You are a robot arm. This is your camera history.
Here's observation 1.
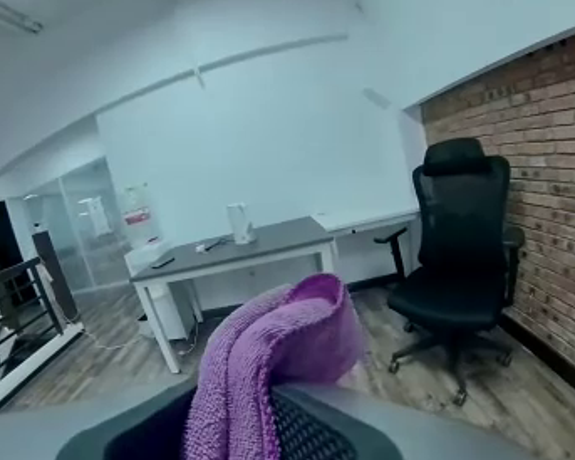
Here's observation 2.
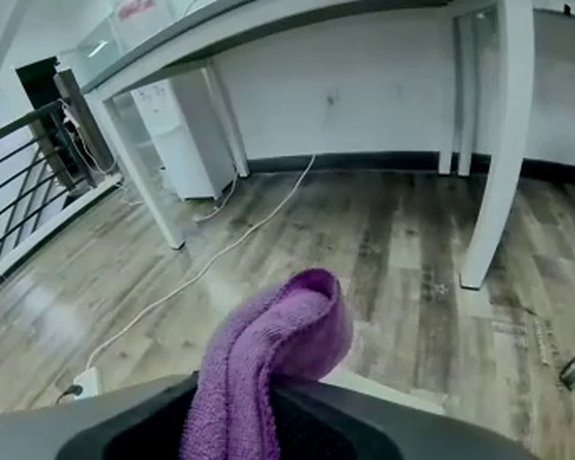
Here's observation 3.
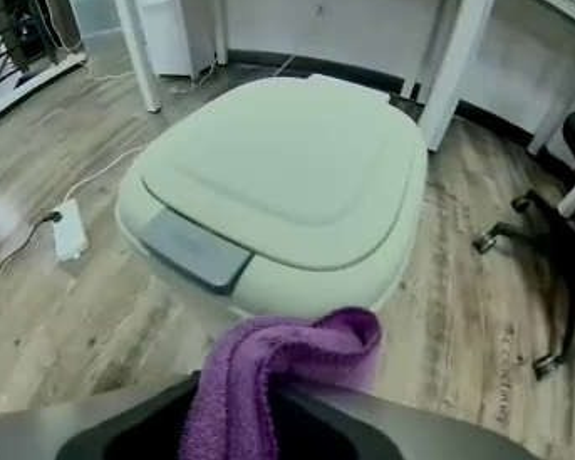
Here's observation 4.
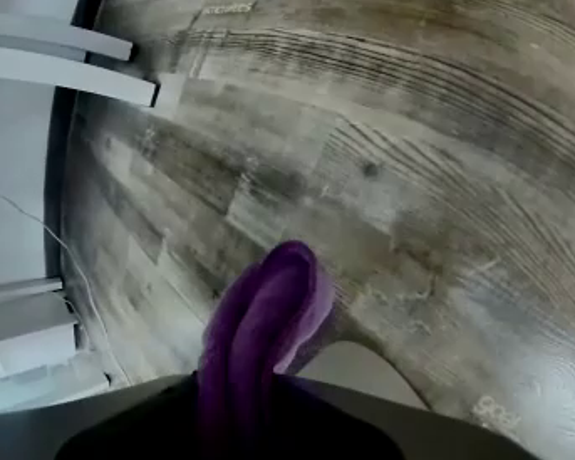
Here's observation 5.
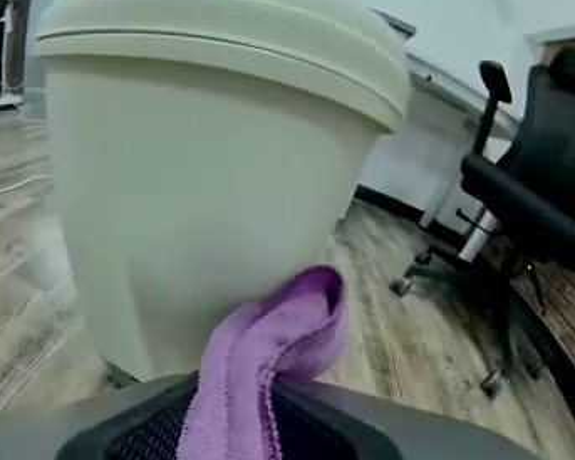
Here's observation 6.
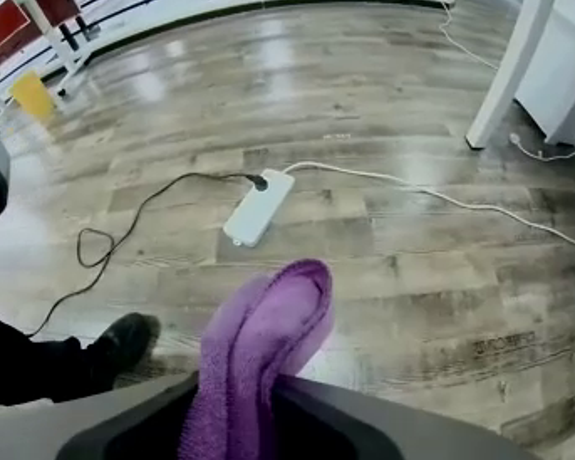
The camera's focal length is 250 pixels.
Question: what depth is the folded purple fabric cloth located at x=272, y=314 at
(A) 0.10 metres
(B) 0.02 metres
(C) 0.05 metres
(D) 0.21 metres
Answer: A

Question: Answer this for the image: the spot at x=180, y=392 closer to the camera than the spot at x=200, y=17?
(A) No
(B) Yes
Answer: B

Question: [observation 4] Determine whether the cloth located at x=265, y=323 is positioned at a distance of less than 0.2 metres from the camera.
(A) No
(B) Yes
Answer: B

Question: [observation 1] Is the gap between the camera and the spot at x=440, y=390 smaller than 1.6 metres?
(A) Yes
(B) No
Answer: A

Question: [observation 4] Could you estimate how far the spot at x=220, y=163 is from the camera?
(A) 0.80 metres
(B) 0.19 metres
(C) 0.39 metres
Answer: C

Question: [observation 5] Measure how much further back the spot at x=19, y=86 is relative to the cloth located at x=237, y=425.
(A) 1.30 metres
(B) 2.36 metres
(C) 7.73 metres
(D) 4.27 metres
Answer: A

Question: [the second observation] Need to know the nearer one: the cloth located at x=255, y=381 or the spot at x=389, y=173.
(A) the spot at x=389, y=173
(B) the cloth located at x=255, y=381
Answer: B

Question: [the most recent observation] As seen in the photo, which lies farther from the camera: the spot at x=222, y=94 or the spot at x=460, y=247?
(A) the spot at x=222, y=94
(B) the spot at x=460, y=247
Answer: A

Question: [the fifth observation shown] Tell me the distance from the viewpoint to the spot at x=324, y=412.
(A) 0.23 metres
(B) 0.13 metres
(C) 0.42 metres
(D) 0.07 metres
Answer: D

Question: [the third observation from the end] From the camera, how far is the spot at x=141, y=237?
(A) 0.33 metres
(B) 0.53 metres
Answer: B

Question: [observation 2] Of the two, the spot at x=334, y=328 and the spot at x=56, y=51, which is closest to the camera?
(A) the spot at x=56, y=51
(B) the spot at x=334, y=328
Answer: B

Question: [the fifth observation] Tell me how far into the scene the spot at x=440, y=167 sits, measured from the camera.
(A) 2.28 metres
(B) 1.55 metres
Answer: B

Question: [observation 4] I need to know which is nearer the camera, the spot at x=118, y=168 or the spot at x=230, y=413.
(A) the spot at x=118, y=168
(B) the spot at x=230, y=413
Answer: B

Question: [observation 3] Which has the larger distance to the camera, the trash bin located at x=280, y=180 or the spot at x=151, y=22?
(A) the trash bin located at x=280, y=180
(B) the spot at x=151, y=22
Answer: B

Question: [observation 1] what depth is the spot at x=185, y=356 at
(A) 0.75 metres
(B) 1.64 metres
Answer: B

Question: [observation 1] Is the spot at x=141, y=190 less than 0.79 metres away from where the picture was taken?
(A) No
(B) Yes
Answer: A

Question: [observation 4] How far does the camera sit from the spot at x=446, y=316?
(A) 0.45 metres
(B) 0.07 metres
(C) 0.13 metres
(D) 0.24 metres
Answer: D

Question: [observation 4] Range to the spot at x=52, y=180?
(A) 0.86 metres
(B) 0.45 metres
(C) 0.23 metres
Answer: A

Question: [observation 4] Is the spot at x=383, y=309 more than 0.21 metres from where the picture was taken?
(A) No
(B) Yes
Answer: B

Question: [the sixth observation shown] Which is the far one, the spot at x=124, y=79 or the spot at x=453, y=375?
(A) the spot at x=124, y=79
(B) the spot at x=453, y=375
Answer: A

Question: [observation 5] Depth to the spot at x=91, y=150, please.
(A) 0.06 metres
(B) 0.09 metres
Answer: B

